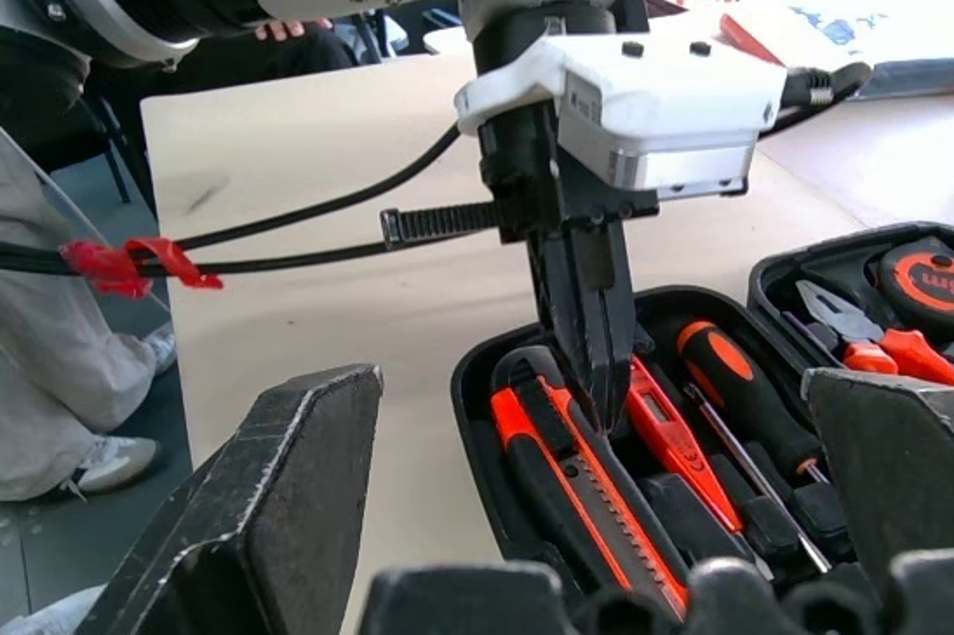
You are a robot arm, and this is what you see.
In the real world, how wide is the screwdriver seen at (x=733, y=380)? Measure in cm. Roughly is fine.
2

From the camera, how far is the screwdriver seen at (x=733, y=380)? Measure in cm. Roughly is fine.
28

